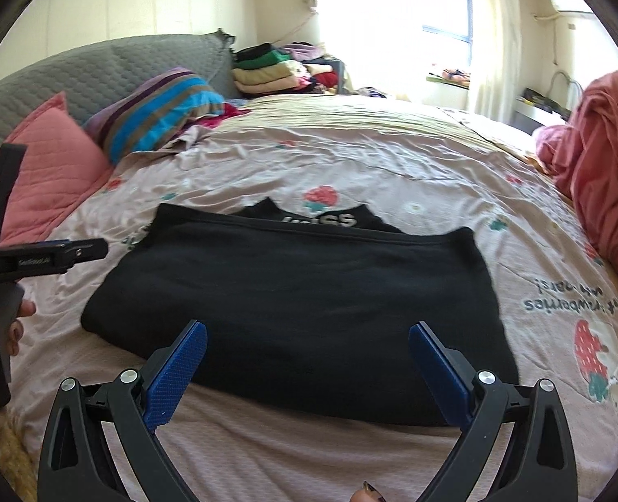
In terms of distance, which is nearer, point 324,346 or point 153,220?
point 324,346

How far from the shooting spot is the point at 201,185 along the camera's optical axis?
43.6 centimetres

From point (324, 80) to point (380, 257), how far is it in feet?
6.891

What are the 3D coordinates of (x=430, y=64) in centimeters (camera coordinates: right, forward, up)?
(128.5, 185.9, 197.2)

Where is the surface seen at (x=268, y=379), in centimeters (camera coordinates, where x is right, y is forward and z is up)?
(-3.0, 16.2, -9.3)

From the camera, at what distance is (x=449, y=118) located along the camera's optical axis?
1.027 metres

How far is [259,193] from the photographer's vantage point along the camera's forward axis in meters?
0.398

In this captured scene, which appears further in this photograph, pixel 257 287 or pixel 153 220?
pixel 153 220

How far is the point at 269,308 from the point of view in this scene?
21.0 centimetres

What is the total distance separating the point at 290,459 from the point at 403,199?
37.1 centimetres

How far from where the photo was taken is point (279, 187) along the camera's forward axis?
0.412m

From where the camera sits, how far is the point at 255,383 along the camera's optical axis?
0.528 feet

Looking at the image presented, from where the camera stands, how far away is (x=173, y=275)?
23.1 centimetres

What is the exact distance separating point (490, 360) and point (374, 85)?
8.963 ft

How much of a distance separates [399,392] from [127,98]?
1078 millimetres

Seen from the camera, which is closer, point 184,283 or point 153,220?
point 184,283

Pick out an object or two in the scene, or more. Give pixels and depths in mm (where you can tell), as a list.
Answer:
- window [444,40]
- sheet [391,173]: 434 mm

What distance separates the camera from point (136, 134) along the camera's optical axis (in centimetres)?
57.2
